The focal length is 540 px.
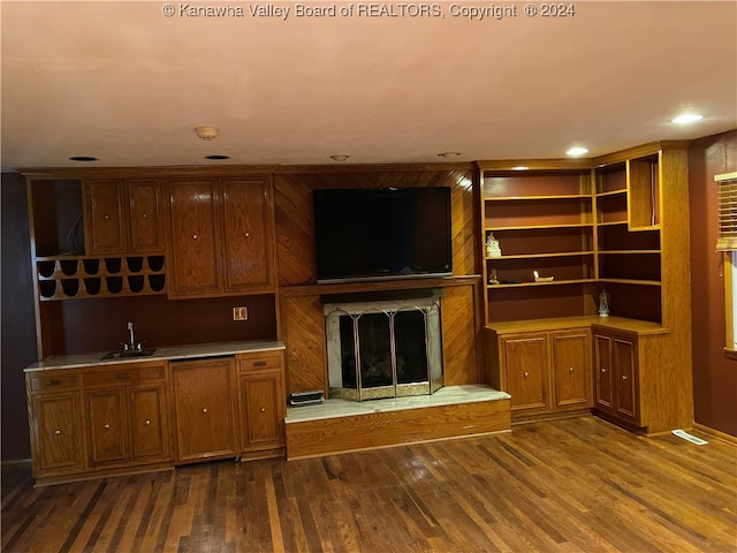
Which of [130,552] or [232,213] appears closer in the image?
[130,552]

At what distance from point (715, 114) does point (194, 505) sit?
13.6 ft

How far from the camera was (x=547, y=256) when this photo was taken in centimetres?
516

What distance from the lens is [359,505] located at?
3488 mm

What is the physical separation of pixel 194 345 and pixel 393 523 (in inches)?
92.7

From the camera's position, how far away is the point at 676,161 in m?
4.36

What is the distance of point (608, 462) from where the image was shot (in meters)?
3.97

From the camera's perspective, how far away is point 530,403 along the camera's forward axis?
489 centimetres

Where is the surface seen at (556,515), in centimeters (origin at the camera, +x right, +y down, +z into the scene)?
(111, 142, 322)

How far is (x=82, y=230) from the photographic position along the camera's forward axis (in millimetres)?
4469

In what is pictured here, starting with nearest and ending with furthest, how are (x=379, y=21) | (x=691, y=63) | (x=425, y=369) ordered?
(x=379, y=21) → (x=691, y=63) → (x=425, y=369)

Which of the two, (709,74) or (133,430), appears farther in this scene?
(133,430)

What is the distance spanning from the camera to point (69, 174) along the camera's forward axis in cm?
421

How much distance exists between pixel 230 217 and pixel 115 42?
2.77 metres

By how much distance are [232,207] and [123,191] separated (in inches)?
33.1

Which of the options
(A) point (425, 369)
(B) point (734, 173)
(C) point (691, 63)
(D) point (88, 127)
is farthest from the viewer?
(A) point (425, 369)

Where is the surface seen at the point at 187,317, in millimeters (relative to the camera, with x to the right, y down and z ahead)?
(-1566, 353, 4699)

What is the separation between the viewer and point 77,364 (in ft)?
13.3

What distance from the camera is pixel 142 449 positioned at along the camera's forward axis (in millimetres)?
4184

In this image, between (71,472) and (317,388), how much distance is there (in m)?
1.98

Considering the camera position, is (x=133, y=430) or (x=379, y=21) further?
(x=133, y=430)

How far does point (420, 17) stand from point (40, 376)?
3.77 m

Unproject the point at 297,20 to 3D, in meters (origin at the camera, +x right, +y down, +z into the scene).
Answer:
(-0.22, -0.78, 1.66)
